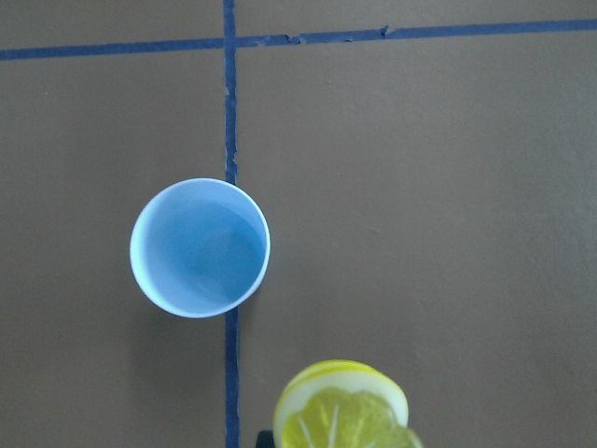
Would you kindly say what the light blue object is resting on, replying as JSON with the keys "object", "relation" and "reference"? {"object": "light blue cup", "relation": "on", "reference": "brown surface with blue lines"}
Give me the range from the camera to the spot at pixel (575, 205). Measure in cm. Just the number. 32.3
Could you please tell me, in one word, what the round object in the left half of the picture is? Cup
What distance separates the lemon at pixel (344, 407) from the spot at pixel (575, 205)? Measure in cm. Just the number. 28.1
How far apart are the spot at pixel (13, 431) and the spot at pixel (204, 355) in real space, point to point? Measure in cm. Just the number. 14.0
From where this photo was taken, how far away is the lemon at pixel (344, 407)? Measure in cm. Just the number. 13.0
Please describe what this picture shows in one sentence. A light blue cup sits on a brownish surface marked with dark blue lines, while a yellow, lemon-like object with a pale rim appears at the bottom edge.
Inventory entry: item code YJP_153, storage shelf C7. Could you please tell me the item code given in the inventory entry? YJP_153
